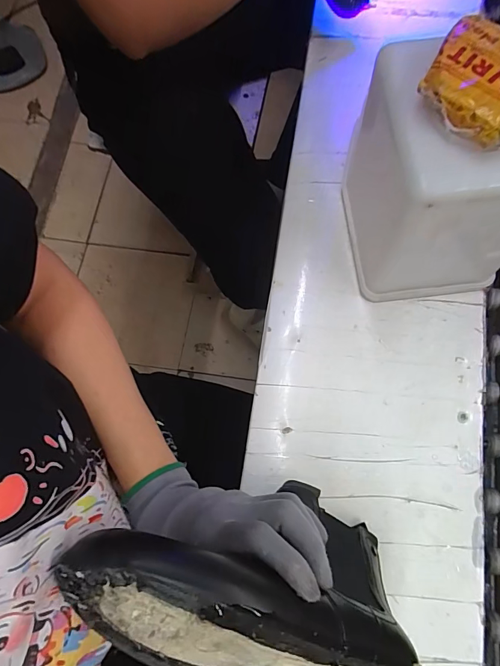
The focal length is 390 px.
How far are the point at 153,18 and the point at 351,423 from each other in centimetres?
42.6

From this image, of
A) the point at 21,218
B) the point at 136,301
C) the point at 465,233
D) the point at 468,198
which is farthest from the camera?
the point at 136,301

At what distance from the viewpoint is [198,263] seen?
1.31 metres

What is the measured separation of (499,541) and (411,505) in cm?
10.7

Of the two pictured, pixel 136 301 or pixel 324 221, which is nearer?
pixel 324 221

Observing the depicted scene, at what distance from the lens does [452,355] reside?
1.268 ft

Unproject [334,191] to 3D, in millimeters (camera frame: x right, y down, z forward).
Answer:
(102, -163, 467)

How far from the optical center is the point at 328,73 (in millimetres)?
539

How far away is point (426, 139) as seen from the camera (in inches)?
11.20

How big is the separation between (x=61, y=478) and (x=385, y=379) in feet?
0.99

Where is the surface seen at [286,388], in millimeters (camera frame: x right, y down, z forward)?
(39, 59, 389)

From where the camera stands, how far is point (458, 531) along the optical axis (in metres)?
0.33

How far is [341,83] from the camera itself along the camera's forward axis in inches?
20.55

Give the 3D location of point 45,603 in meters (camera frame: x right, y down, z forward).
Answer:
(-0.103, 0.137, 0.188)

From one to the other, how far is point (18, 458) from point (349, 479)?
282 mm

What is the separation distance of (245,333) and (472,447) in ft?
2.84

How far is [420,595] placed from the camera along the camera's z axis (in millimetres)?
314

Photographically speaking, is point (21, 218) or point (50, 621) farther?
point (21, 218)

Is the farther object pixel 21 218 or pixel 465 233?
pixel 465 233

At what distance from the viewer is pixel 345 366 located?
39.3cm

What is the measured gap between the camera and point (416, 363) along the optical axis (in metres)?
0.39

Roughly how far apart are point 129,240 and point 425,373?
129.1cm

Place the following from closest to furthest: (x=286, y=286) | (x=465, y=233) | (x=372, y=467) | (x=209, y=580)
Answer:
(x=209, y=580) → (x=465, y=233) → (x=372, y=467) → (x=286, y=286)
